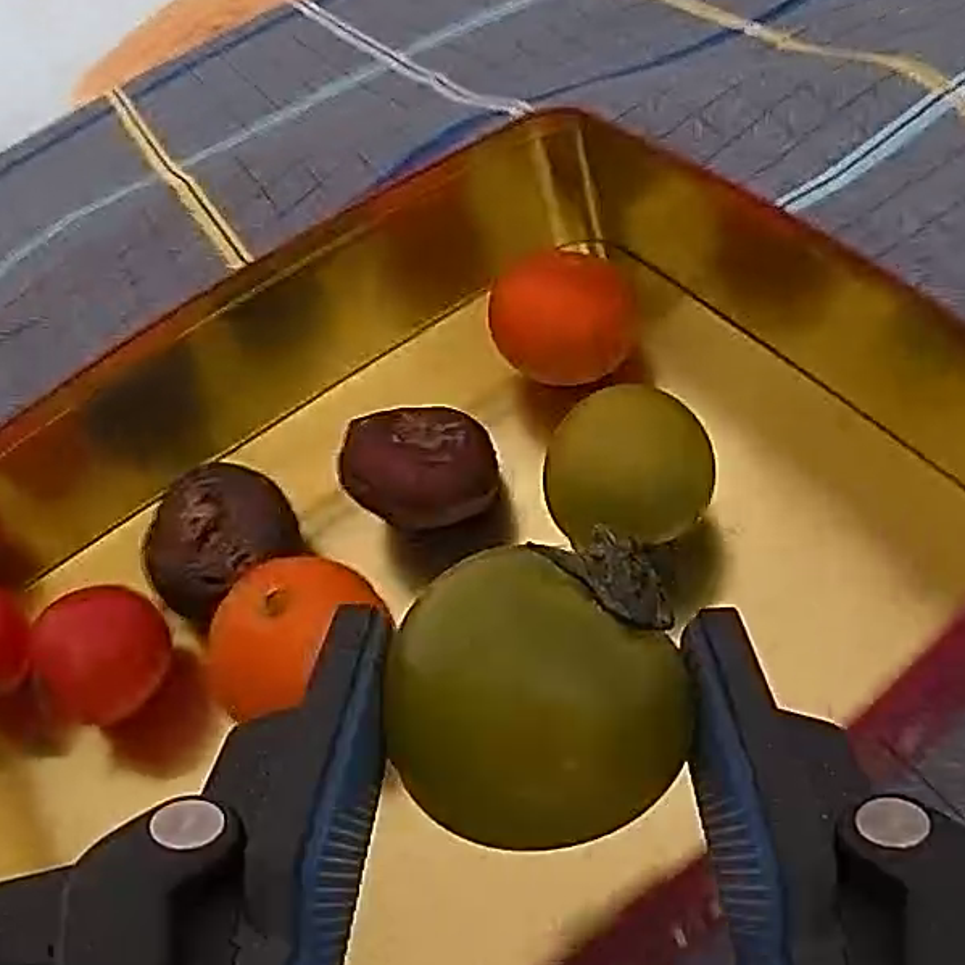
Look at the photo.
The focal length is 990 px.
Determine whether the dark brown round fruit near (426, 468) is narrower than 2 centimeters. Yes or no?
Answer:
no
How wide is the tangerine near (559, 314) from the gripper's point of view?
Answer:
3.6 centimeters
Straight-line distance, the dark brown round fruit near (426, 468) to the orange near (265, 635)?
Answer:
5.3 centimeters
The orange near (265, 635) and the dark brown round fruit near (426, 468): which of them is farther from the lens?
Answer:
the dark brown round fruit
